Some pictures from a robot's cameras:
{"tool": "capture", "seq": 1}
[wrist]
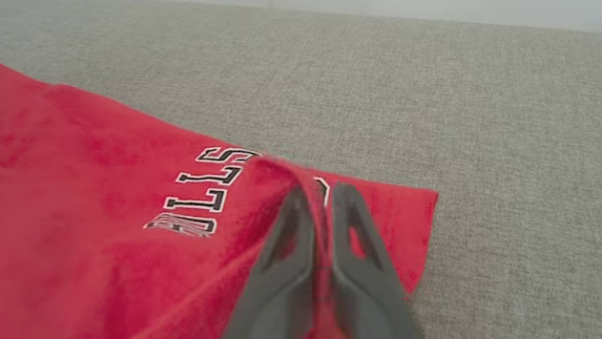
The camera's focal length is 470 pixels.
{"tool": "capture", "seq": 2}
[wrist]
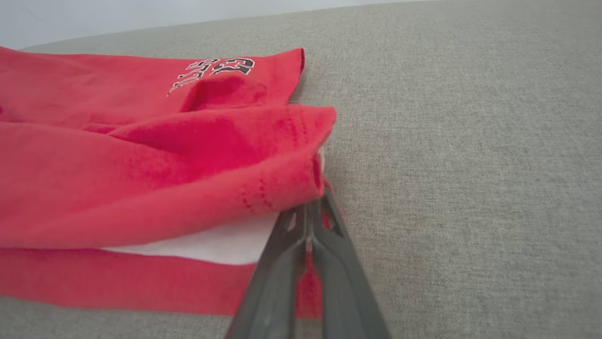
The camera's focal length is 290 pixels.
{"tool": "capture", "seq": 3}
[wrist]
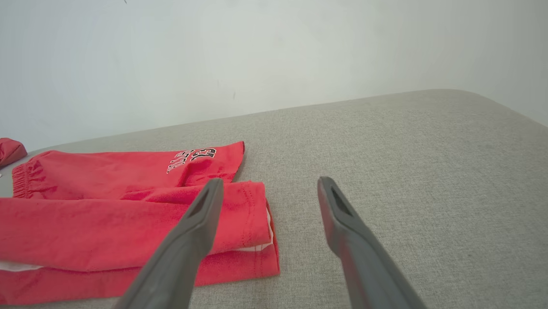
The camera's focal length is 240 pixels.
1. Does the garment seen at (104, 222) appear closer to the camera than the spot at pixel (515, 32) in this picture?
yes
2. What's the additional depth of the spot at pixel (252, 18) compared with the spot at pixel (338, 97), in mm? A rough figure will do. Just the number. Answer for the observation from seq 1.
100
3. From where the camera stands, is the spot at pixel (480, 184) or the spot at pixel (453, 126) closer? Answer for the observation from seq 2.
spot at pixel (480, 184)
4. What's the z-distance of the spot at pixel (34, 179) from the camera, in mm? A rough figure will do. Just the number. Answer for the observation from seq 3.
288
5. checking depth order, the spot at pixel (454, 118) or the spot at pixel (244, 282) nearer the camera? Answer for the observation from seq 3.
spot at pixel (244, 282)
